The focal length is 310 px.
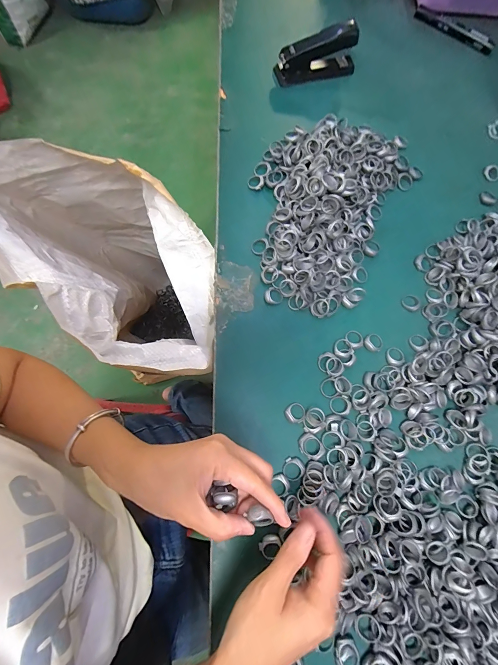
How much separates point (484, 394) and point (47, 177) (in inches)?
27.38

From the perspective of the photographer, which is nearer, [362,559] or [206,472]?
[206,472]

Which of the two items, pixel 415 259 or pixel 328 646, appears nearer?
pixel 328 646

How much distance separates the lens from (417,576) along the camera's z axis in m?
0.30

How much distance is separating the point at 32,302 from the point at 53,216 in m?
0.71

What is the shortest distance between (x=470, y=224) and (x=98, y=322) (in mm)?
540

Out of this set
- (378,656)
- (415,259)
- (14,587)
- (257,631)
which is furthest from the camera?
(415,259)

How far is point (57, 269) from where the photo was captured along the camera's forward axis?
458 mm

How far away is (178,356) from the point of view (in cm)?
38.4

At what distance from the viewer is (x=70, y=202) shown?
1.837 feet

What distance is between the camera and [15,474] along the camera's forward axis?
0.22 metres

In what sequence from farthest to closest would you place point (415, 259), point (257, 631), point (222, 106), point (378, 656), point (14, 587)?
point (222, 106)
point (415, 259)
point (378, 656)
point (257, 631)
point (14, 587)

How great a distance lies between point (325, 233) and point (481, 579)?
401mm

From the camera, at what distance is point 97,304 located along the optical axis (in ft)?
1.41

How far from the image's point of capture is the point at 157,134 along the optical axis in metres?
1.34

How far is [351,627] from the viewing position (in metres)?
0.29

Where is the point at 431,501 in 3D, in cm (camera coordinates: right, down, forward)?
(19.8, 18.4, 33.3)

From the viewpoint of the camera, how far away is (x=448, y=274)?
40.8cm

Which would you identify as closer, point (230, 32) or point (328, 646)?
point (328, 646)

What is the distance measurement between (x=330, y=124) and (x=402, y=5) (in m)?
0.33

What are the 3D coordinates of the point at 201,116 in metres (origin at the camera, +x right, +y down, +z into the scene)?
(-0.217, -0.971, 1.393)

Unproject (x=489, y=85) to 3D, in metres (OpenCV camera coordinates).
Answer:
(0.399, -0.408, 0.523)

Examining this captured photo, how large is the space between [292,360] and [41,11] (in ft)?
7.18
